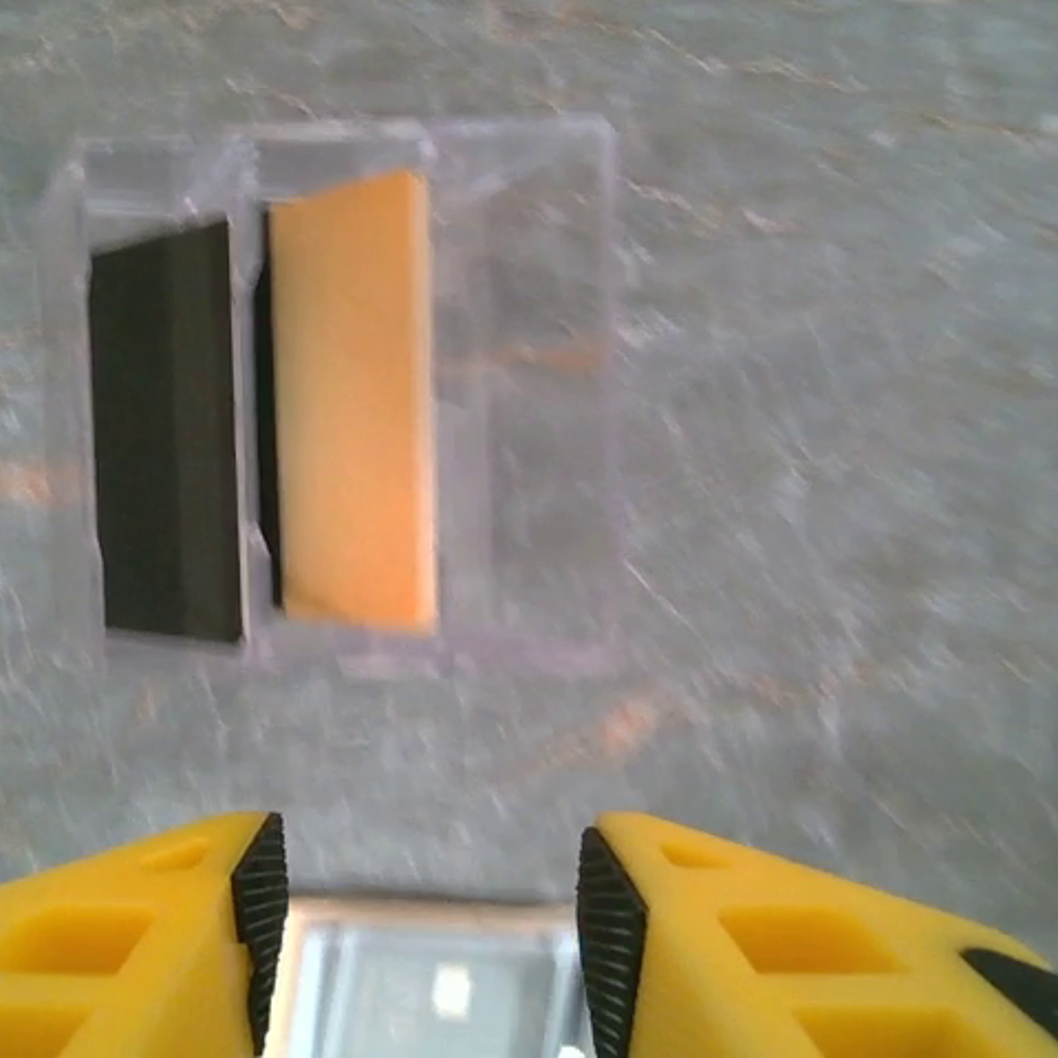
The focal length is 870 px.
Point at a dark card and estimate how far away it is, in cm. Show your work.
Location: (173, 435)
Edge pixels: (157, 236), (169, 635)
Size in pixels = √((169 − 157)² + (635 − 236)²) = 399 px
True size ≈ 8.2 cm
Distance from the camera = focal length × true size ÷ size in pixels = 870 × 8.2 ÷ 399 = 17.9 cm
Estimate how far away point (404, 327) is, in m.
0.162
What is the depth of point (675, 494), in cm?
23.2
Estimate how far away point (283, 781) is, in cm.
22.0
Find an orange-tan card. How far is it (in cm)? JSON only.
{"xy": [353, 400], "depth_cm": 16.9}
